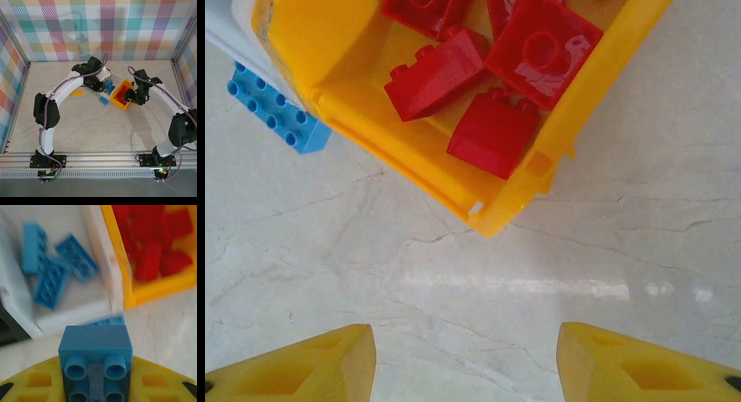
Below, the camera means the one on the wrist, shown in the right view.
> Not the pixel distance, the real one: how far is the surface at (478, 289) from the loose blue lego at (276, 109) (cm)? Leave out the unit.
16.4
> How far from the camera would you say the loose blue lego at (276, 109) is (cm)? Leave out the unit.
21.0
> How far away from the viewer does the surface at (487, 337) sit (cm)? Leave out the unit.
23.5
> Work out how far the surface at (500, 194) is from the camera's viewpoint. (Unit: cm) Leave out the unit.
13.0
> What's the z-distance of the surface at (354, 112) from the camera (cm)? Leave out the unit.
16.9
